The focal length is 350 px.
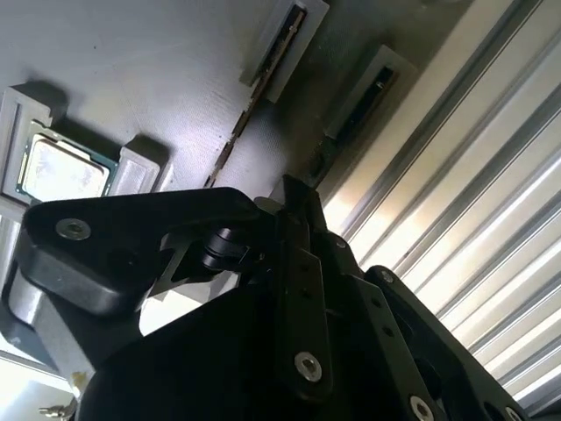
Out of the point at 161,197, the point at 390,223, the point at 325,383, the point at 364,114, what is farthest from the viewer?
the point at 390,223

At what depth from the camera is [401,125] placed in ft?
0.501

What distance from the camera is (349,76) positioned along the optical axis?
0.138 metres

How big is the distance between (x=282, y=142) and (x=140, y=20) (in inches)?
2.81

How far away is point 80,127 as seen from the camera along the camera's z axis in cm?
14.9

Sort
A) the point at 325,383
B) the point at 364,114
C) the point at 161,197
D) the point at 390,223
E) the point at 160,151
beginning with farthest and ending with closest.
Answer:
the point at 390,223 > the point at 160,151 > the point at 364,114 > the point at 161,197 > the point at 325,383

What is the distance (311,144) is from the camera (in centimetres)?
15.2

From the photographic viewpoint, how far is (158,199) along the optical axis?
9.7 centimetres

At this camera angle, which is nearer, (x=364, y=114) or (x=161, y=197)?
(x=161, y=197)

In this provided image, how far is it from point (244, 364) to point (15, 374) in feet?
0.847

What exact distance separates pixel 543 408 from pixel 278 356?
0.283m

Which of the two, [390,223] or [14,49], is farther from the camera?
[390,223]

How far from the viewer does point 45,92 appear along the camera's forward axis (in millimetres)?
142

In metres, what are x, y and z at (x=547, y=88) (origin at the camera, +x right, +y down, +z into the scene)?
(0.112, -0.051, 0.144)

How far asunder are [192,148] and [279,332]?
106 millimetres

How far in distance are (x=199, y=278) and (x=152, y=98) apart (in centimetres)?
8.1

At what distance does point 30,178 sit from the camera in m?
0.148

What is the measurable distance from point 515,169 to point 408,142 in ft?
0.177

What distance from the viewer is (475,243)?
180 mm

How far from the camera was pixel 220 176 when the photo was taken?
0.158 metres

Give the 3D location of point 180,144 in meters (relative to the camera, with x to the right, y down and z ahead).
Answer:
(-0.044, -0.029, 0.151)

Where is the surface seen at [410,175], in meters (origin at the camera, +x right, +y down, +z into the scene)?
(0.062, -0.016, 0.164)
